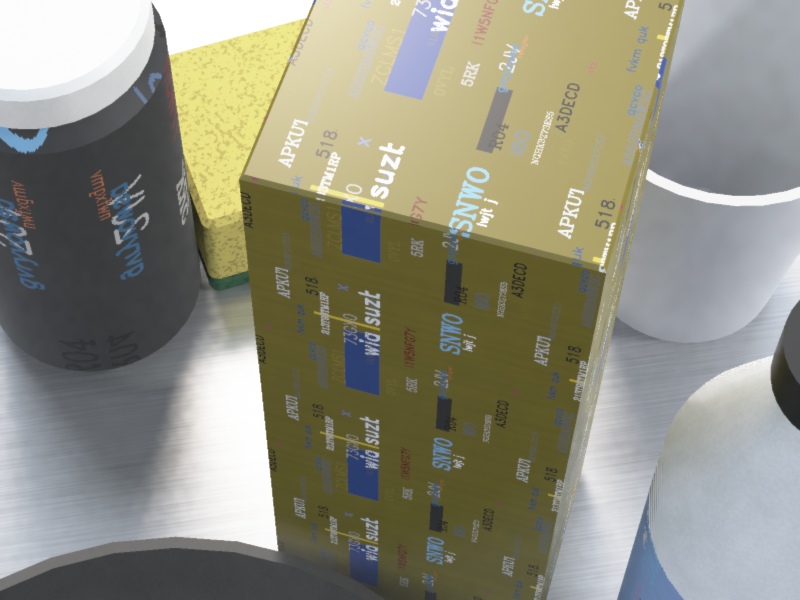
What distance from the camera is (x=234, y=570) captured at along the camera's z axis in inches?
18.60

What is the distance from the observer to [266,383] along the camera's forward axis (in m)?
0.401

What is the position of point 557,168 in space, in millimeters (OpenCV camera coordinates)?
(28, -24, 337)

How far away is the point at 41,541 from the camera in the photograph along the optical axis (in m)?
0.531

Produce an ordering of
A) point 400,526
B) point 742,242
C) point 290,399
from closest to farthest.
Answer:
point 290,399, point 400,526, point 742,242

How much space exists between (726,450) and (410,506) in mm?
86

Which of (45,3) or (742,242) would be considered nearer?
(45,3)

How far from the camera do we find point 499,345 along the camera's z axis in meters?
0.359

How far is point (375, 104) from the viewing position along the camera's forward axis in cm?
34.4

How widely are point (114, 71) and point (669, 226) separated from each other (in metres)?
0.153

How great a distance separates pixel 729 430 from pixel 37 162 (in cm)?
18.6

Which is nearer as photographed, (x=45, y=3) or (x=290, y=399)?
(x=290, y=399)

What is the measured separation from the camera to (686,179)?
59.0 centimetres

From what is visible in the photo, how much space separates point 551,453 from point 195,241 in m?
0.193

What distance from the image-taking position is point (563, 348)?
1.157 ft

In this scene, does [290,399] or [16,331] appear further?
[16,331]

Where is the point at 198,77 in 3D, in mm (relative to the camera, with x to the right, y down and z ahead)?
(-61, -67, 569)

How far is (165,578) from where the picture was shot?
475 mm

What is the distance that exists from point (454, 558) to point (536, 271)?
13.5cm

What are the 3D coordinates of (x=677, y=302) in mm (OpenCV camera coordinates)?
(80, 1, 540)

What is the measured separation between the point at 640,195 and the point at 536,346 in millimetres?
69

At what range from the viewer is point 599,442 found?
1.801ft

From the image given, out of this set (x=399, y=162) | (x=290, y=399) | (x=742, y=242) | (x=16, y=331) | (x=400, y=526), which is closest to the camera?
(x=399, y=162)
